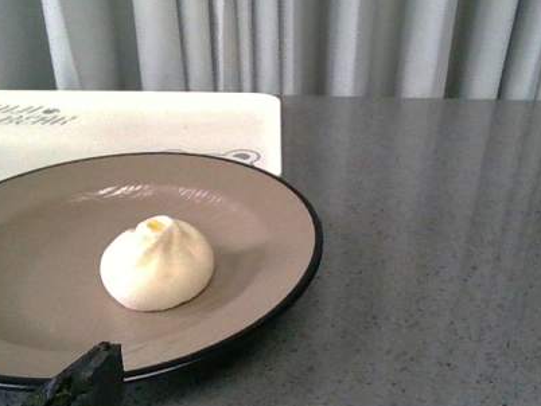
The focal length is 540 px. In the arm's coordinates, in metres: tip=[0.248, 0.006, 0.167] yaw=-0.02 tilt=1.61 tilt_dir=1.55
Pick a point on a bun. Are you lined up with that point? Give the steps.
Bun: at (155, 262)
Where the gripper would land if it went straight down: below the image
Offset right in the image ≈ -0.074 m
Offset up in the image ≈ 0.149 m
Image right, in the arm's axes = (cos(yaw), sin(yaw)) = (cos(-0.02), sin(-0.02)) = (1.000, -0.020)
Image up, in the arm's axes = (-sin(yaw), cos(yaw)) = (0.020, 1.000)
Move = offset right · image right + offset up · image up = -0.074 · (1.000, -0.020) + 0.149 · (0.020, 1.000) = (-0.071, 0.150) m
Goal = tip + move = (0.248, 0.006) + (-0.071, 0.150) = (0.177, 0.156) m
Distance to move = √((-0.071)² + 0.150²) = 0.166 m
Lined up (within 0.02 m)? 0.166 ≥ 0.02, so no
